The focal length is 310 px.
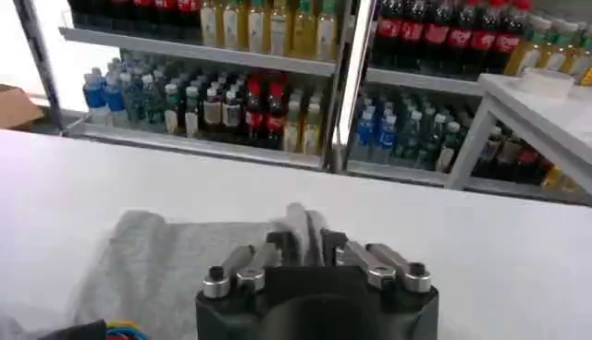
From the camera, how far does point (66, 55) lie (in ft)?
5.536

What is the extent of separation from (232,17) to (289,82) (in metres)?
0.272

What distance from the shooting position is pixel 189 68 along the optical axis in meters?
1.039

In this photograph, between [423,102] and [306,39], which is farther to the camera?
[423,102]

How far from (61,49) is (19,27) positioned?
212 mm

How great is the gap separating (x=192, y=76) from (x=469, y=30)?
84.2 centimetres

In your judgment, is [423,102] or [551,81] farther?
[423,102]

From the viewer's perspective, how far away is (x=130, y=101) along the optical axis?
1.002 metres

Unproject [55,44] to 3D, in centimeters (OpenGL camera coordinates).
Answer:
(-134.3, 71.8, -166.3)

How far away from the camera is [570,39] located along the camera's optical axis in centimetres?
85.0

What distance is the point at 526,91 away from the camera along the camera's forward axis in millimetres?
619

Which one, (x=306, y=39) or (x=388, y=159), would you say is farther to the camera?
(x=388, y=159)

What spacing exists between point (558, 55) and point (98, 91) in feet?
4.175

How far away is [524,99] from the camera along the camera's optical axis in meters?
0.584

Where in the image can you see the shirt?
[157, 263]

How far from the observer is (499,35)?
2.574 ft

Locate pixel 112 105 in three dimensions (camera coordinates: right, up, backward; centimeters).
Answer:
(-61.2, 22.8, -99.3)

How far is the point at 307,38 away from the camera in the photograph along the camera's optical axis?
86.0 cm
